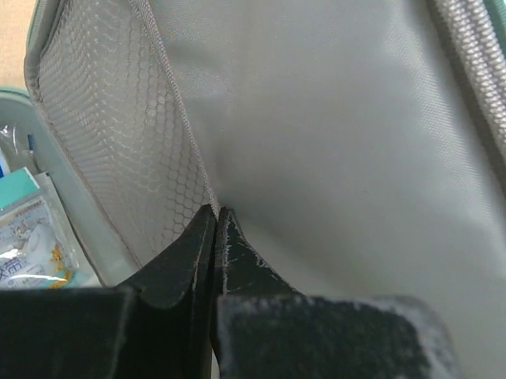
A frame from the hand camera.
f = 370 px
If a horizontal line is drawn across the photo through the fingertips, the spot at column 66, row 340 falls below it.
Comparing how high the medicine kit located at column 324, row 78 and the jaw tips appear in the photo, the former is higher.
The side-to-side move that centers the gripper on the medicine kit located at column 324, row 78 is 0.031m to the right.
